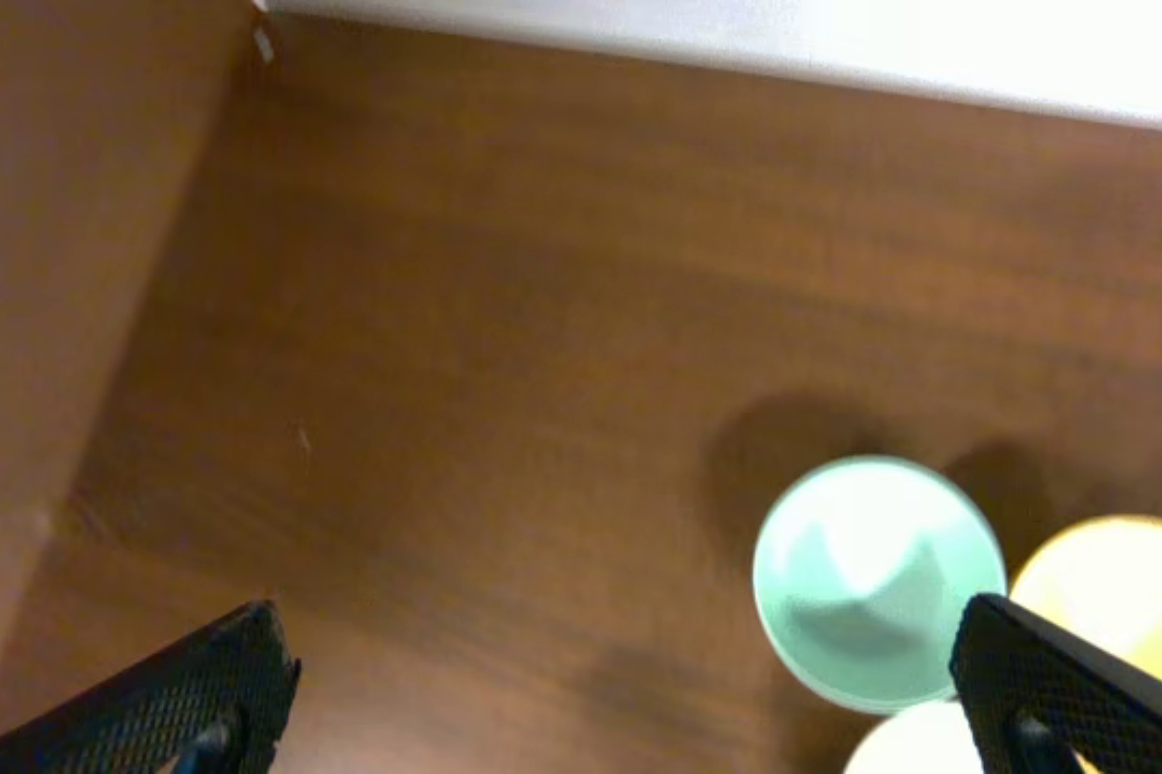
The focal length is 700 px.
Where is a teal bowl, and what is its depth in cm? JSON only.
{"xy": [879, 555], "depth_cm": 39.4}
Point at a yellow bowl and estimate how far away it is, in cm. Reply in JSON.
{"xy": [1132, 579], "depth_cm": 35.9}
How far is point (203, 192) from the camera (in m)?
0.531
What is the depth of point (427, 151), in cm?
50.4
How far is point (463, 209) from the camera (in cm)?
48.9
